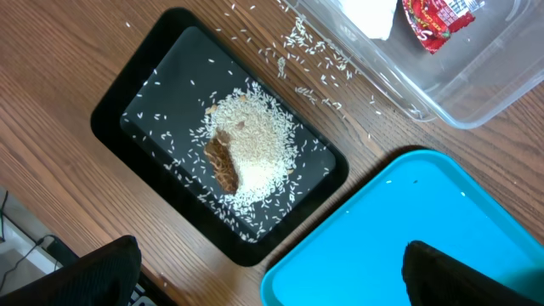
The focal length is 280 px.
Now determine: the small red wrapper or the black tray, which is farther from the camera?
It's the black tray.
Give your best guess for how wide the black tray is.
About 0.190 metres.
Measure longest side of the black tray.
It's 0.276 metres long.
